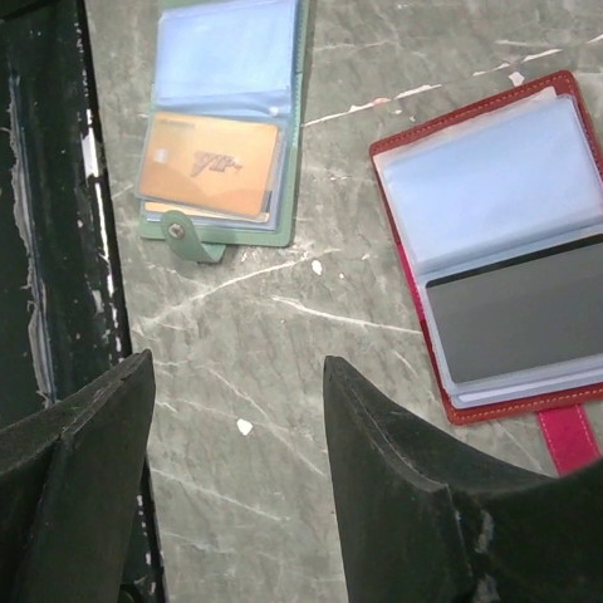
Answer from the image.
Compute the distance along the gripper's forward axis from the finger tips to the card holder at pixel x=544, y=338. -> Roughly 7.1 centimetres ahead of the tips.
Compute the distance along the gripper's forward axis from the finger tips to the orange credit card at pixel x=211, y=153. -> Roughly 20.0 centimetres ahead of the tips.
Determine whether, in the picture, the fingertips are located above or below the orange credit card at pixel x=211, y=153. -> The fingertips appear below the orange credit card at pixel x=211, y=153 in the picture.
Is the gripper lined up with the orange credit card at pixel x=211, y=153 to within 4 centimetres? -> no
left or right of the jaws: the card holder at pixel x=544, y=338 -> Right.
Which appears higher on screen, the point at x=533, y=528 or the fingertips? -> In the shot, the fingertips appear higher than the point at x=533, y=528.
